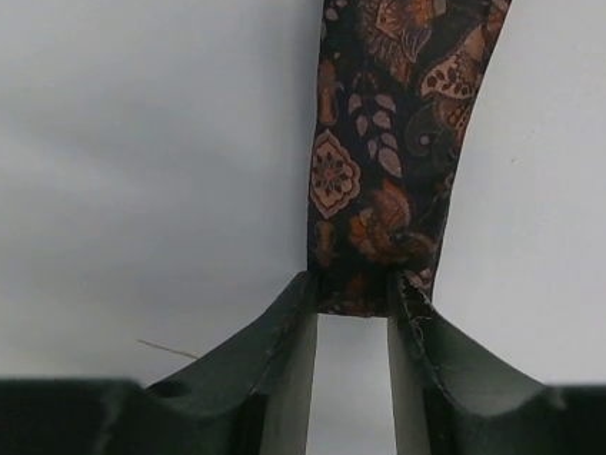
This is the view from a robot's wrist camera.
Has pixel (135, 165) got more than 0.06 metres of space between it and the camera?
yes
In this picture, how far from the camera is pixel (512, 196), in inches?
Somewhere near 5.5 inches.
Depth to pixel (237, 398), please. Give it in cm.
7.1 centimetres or so.
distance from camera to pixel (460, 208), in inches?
Somewhere near 5.6 inches.
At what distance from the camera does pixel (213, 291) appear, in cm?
The camera is 16.9 centimetres from pixel (213, 291).
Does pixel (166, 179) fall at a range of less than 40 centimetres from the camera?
yes
